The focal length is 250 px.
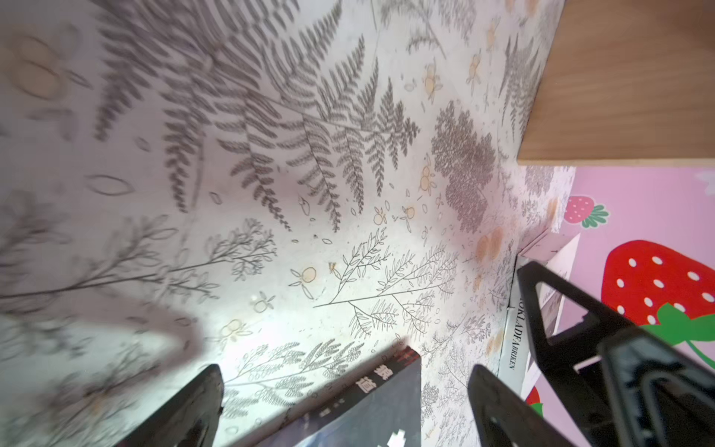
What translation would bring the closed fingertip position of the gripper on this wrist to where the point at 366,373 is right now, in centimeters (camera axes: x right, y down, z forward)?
(1.5, 4.3, 8.7)

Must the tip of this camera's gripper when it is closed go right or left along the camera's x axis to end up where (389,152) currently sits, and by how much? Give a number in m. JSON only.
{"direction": "right", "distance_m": 0.027}

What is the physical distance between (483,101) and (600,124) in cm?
13.7

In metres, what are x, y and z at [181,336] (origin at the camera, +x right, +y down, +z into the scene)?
(-0.064, 0.037, 0.098)

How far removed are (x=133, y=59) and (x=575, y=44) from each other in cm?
41.2

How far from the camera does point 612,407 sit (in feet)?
0.315

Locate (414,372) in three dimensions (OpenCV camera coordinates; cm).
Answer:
(5.4, 10.2, 19.8)

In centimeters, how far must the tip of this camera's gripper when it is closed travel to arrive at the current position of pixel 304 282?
5.1

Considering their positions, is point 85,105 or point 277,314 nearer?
point 85,105

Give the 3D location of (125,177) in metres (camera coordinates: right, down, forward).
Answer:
(-0.070, -0.017, 0.079)

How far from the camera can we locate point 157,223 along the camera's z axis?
0.086m

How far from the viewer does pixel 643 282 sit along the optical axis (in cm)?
49.5

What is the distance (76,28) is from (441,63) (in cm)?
18.2

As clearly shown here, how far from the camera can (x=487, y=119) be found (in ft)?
0.754

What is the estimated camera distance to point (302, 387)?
0.472ft

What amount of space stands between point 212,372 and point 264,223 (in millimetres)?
56

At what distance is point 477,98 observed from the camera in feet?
0.694

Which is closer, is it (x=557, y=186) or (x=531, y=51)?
(x=531, y=51)

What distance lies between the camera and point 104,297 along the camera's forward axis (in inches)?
3.18

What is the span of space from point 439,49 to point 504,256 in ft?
0.877

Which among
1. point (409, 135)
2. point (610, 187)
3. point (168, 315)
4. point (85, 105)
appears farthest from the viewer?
point (610, 187)

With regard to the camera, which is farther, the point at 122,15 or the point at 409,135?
the point at 409,135

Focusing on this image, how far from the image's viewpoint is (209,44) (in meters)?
0.086

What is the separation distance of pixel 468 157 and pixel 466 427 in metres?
0.366

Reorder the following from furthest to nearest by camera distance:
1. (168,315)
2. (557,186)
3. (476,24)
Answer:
(557,186) > (476,24) > (168,315)

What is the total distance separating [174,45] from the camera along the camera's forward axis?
0.080m

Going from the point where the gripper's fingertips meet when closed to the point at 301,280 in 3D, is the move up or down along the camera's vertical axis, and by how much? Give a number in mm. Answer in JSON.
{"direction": "up", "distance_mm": 29}
